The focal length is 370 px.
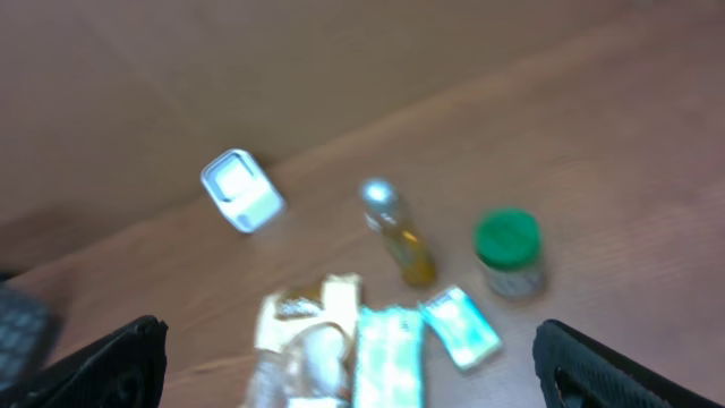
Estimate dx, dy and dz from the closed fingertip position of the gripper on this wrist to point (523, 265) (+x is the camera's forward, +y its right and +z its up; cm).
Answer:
(26.4, 16.2, -2.7)

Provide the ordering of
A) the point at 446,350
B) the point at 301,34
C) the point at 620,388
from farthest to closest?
the point at 301,34, the point at 446,350, the point at 620,388

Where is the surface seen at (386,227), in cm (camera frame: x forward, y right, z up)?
(37.9, 2.8, -2.5)

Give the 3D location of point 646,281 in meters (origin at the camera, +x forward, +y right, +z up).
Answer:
(0.371, 0.293, -0.081)

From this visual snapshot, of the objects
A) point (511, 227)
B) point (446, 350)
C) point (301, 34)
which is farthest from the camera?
point (301, 34)

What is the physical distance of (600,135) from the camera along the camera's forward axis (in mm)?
495

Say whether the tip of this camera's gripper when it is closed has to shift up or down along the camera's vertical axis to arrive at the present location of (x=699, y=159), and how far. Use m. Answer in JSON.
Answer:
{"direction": "up", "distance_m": 0.085}

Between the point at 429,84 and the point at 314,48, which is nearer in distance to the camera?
the point at 314,48

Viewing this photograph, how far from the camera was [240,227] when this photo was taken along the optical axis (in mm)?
626

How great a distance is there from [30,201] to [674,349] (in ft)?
3.479

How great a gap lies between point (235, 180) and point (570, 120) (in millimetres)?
535

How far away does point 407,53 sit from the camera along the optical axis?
2.036 ft

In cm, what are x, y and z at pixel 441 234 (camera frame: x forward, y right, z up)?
(49.9, 11.1, -4.3)

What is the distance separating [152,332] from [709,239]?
0.496 meters

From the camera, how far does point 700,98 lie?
472 millimetres

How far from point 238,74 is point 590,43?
1.938 ft

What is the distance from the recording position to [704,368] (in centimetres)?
31.5

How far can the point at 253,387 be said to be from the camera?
0.413 m

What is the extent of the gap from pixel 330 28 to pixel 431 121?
226mm

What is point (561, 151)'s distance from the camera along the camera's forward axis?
1.655 feet

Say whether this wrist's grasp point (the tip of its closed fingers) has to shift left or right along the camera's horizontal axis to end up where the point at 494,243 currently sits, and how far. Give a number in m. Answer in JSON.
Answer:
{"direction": "right", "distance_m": 0.137}

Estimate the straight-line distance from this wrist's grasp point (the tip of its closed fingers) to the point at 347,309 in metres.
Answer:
0.379

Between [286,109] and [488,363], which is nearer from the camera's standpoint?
[488,363]

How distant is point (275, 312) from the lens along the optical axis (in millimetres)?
486

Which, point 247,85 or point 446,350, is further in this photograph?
point 247,85

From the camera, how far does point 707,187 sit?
402 millimetres

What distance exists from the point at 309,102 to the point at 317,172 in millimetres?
127
